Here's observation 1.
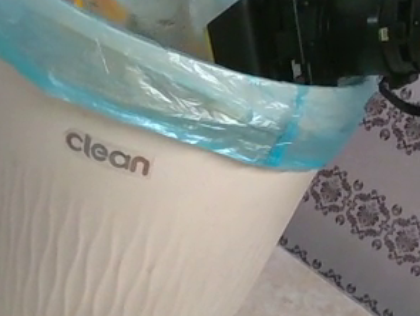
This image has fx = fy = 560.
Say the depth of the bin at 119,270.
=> 365 mm
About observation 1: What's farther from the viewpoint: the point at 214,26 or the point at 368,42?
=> The point at 214,26
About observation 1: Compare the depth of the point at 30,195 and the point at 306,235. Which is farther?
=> The point at 306,235
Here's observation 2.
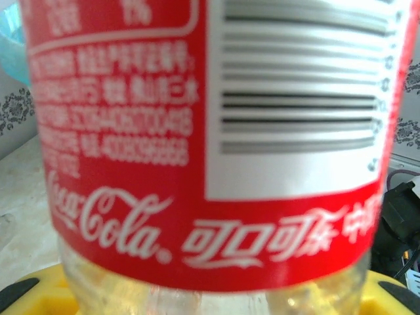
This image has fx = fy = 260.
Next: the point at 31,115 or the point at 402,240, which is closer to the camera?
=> The point at 402,240
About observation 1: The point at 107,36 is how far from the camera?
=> 286 mm
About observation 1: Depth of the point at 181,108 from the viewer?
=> 296 mm
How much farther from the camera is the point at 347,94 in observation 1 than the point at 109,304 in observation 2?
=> 276 mm
